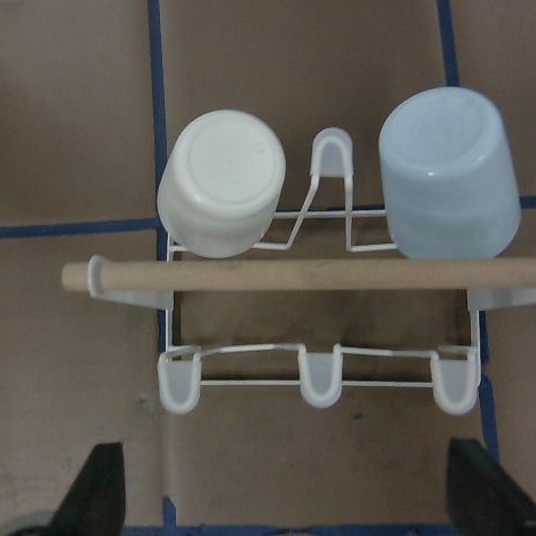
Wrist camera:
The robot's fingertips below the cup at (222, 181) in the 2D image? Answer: Yes.
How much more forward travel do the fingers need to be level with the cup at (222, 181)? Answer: 12 centimeters in the pointing direction.
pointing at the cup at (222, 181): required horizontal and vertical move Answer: Approximately 2 centimeters to the left and 9 centimeters up.
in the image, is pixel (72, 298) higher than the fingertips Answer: Yes.
